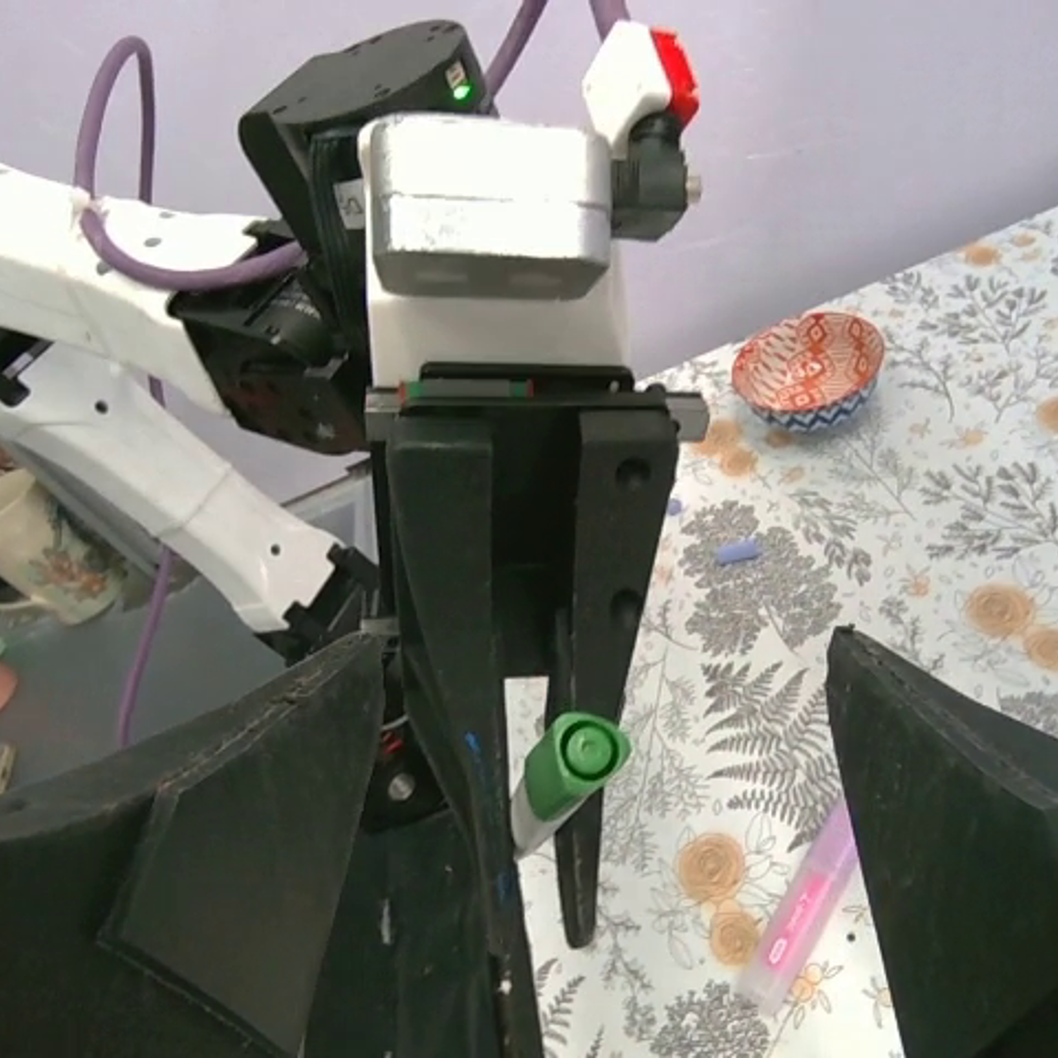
For this photo, is the green cap or the pink-lilac pen closer to the camera? Answer: green cap
Is the green cap's width under 3 centimeters? Answer: yes
